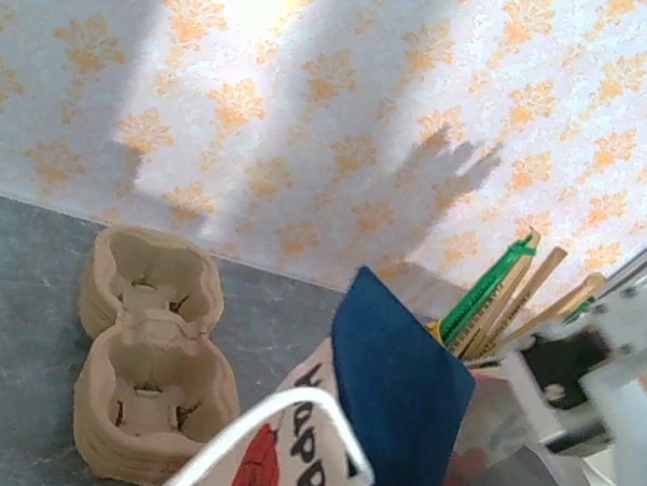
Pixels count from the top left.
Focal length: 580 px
the brown moulded-pulp two-cup carrier aperture needed: 102mm
